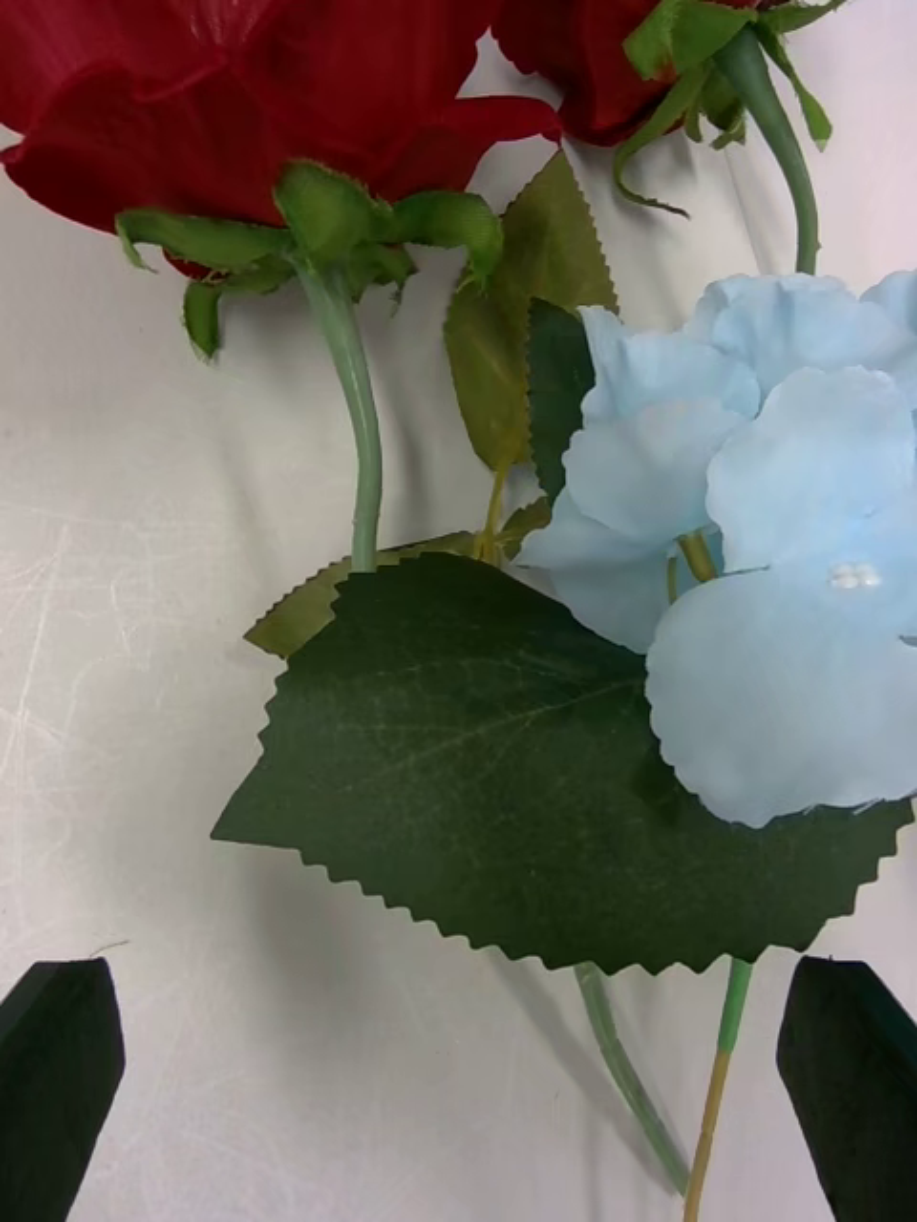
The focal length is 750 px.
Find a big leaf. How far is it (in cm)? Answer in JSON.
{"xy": [556, 766], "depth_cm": 10.8}
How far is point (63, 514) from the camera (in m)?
0.153
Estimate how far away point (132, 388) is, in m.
0.156
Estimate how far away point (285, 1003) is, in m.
0.169
